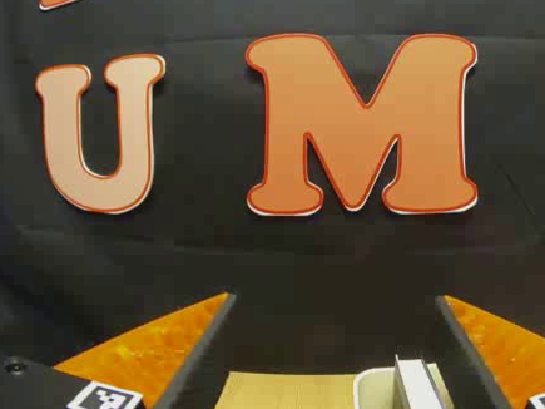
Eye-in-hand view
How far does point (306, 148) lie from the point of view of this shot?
approx. 25.2 inches
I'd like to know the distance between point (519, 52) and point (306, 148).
approx. 16.3 inches
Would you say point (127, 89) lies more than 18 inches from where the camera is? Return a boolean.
true
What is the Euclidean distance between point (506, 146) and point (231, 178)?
approx. 18.8 inches
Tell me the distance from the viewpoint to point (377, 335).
approx. 28.5 inches
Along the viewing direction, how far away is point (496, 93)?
approx. 22.2 inches
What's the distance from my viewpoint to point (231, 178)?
approx. 26.9 inches
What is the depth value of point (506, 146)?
approx. 22.9 inches
